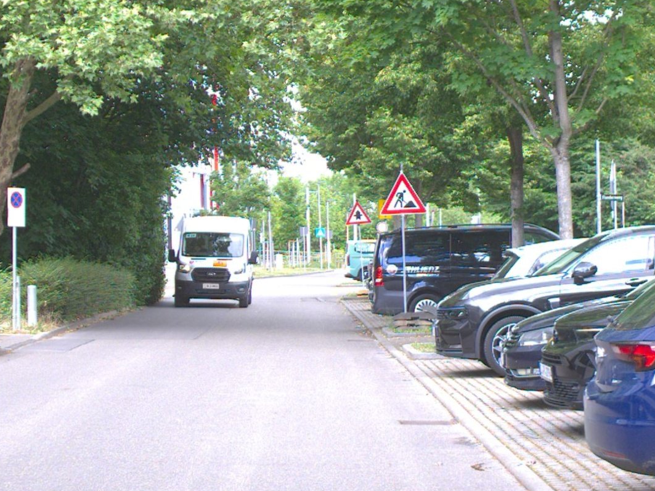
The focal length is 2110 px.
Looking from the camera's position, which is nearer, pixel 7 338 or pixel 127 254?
pixel 7 338

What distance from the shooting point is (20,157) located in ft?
141

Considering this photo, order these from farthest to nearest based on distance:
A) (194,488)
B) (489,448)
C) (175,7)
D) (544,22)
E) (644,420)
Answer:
(175,7), (544,22), (489,448), (194,488), (644,420)

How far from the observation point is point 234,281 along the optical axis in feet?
186

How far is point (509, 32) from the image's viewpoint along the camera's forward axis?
3457cm

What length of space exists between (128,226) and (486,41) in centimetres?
2200

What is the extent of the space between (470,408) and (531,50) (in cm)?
1416

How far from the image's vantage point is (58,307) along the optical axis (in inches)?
1520

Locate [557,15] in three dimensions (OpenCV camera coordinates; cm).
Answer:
(354, -352, 3262)

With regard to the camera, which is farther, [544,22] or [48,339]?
[48,339]

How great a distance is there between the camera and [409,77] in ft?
113

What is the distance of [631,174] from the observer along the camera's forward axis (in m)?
73.5

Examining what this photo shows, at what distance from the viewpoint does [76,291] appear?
1547 inches

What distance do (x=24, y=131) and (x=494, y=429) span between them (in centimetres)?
2632

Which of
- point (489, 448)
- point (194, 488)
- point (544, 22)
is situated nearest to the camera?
point (194, 488)

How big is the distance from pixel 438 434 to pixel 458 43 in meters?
12.8

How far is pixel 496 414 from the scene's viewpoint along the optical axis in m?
19.6

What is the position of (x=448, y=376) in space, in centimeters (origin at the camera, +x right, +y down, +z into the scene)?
(145, 157, 2541)

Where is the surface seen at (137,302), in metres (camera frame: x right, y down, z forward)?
(-4.57, 1.36, 50.73)

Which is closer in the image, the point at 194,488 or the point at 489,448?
the point at 194,488

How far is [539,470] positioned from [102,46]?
872 inches

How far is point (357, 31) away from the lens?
35.6 metres

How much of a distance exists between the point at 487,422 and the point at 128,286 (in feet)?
99.8
